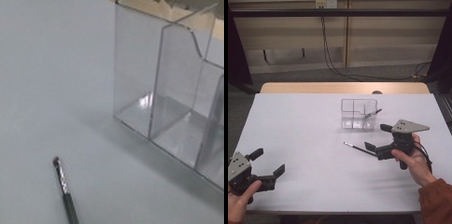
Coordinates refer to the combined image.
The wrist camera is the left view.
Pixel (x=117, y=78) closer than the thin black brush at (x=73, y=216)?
no
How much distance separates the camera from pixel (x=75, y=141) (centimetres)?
~25.0 centimetres
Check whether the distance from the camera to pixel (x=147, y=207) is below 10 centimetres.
no
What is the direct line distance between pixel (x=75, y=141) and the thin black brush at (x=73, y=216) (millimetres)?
~69 millimetres
